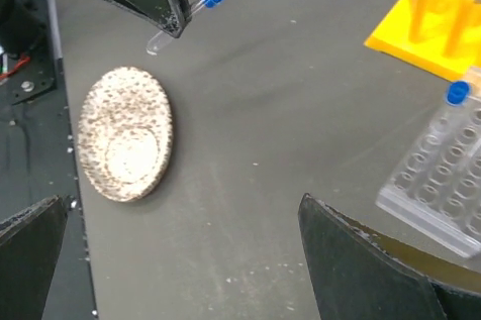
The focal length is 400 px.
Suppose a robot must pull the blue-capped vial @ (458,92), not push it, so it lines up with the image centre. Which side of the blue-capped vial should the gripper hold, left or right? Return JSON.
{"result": "left"}
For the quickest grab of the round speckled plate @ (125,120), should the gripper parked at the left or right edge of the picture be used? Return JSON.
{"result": "left"}
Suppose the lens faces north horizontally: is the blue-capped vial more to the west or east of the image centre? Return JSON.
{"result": "east"}
